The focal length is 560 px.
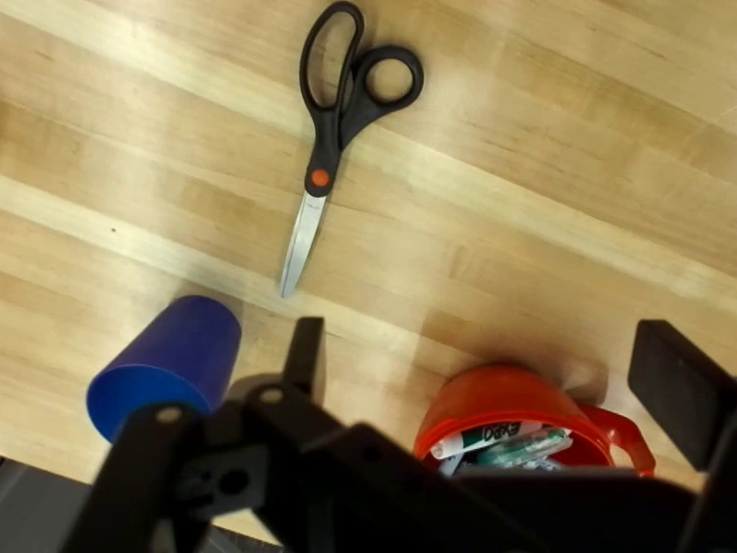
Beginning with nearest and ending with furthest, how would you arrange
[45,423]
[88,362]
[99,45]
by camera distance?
[99,45], [88,362], [45,423]

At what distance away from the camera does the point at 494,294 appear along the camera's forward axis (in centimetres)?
39.7

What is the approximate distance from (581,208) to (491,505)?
1.024 ft

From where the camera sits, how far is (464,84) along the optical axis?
1.085ft

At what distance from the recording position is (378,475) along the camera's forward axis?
0.085 meters

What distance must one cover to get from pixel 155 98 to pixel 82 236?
0.122 metres

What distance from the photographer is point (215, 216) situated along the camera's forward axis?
15.25 inches

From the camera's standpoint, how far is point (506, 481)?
0.093 m

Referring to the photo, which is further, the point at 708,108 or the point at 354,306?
the point at 354,306

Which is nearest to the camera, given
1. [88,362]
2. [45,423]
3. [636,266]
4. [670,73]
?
[670,73]

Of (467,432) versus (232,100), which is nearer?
(232,100)

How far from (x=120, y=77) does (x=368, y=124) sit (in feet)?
0.506

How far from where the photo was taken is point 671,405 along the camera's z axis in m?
0.138

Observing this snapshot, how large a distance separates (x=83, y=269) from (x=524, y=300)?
322 millimetres

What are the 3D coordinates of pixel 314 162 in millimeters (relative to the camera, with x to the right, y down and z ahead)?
(-33, -70, 347)

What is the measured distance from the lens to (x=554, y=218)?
36.6cm

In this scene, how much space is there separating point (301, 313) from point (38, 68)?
22.9 centimetres

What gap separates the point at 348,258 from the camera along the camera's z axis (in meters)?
0.394

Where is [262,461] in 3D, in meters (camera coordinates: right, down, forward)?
(-0.021, 0.037, 0.112)

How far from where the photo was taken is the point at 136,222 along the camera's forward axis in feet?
1.296

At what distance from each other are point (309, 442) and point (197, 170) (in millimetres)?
311

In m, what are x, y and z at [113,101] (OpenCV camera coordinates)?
(-0.159, -0.109, 0.355)

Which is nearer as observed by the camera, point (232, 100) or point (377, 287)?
point (232, 100)
